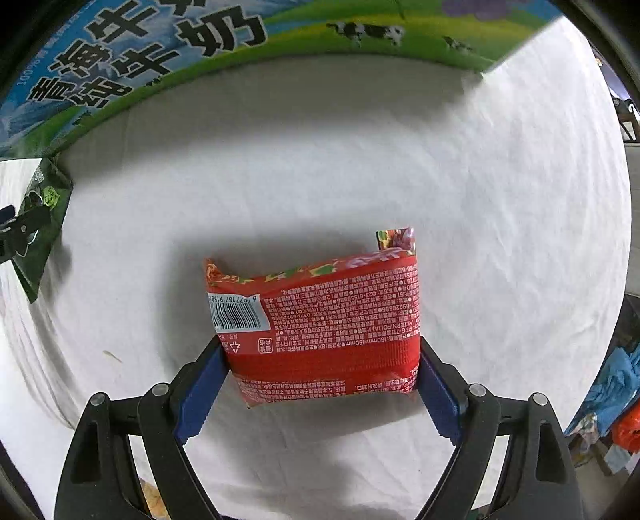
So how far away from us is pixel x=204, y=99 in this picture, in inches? The distance between the lens and pixel x=204, y=99 is 3in.
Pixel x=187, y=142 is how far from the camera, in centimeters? The z-distance from the camera to pixel x=187, y=142 is 9cm.
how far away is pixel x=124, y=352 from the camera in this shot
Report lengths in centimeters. From the lens, pixel x=124, y=352 is about 12cm away.
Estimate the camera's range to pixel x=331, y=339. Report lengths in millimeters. From the viewpoint of this photo, pixel x=331, y=339 is 82mm away.
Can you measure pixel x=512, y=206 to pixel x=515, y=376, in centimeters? A string stretched from pixel x=512, y=206 to pixel x=515, y=376 would measure 10cm.
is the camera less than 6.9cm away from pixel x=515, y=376 No
